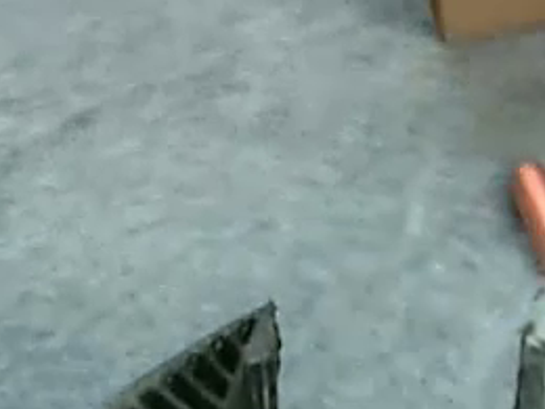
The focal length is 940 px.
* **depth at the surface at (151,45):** 24.7 centimeters
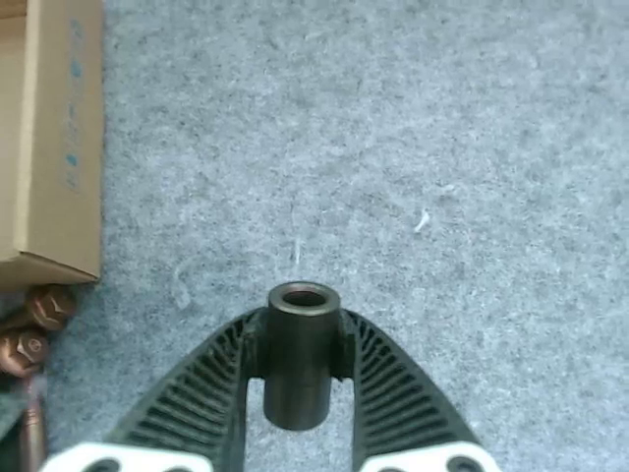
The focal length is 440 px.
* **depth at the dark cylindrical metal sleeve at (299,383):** 11.5 centimeters
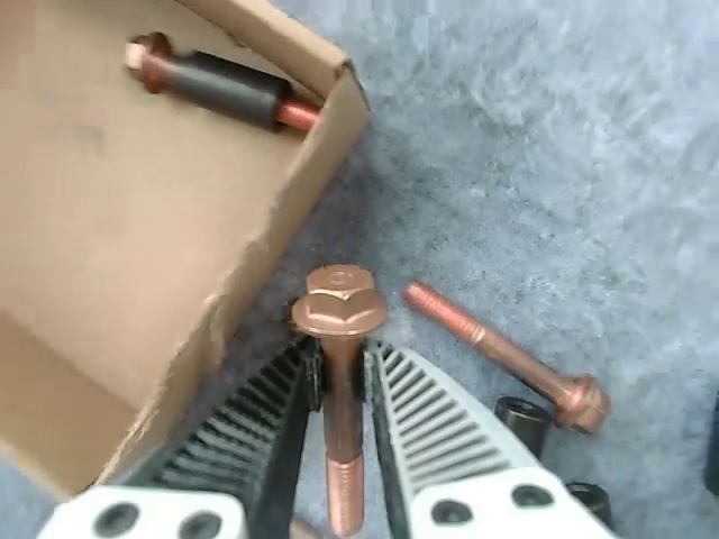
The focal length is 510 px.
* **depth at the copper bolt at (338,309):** 11.6 centimeters
